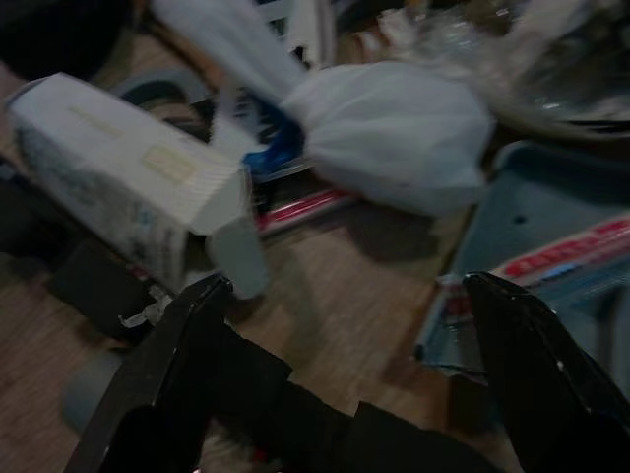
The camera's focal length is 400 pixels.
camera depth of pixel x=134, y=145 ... 0.142 m
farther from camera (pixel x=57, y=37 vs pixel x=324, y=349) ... pixel x=57, y=37
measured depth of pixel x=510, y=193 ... 0.139 m
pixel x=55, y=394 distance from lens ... 0.144 m
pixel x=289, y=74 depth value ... 0.144 m
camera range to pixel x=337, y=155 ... 0.128 m
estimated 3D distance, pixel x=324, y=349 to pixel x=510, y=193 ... 0.084 m
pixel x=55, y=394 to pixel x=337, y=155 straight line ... 0.131 m
